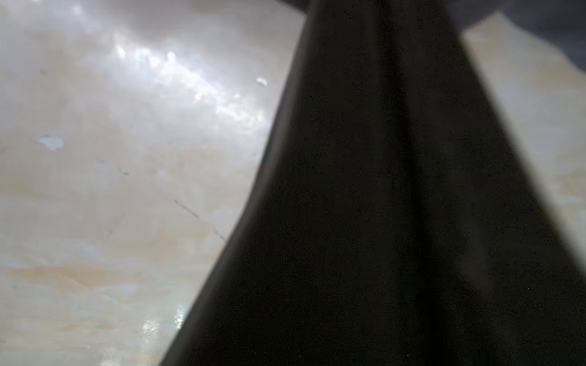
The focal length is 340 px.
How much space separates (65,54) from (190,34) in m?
0.040

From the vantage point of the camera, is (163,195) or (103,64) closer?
(103,64)

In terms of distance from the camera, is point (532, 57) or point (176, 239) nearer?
point (532, 57)

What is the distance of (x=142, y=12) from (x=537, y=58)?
0.126 meters

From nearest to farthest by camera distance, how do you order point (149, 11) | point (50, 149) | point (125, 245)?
point (149, 11)
point (50, 149)
point (125, 245)

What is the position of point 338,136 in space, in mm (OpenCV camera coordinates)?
(8, -8, 64)

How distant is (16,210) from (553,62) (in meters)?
0.218

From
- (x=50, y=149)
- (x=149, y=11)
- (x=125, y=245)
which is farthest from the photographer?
(x=125, y=245)

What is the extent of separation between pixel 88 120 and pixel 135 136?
0.057 ft

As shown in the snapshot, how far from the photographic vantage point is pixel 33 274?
18.1 cm

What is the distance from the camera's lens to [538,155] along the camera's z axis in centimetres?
16.3

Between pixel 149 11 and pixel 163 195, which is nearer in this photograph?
pixel 149 11

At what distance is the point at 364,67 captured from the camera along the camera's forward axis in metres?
0.068

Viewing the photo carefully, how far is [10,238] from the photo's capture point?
154 mm

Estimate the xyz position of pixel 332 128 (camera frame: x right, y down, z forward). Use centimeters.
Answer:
(0.7, -1.0, 6.4)

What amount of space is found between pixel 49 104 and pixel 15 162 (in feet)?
0.119

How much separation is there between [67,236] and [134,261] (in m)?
0.040

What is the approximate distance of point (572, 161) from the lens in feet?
0.560

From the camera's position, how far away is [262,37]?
0.099 m

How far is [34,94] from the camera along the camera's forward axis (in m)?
0.098

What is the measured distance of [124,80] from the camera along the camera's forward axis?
0.331 feet

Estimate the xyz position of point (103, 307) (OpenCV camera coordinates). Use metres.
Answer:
(-0.134, 0.081, 0.228)

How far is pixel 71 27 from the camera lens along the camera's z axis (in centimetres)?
8.5
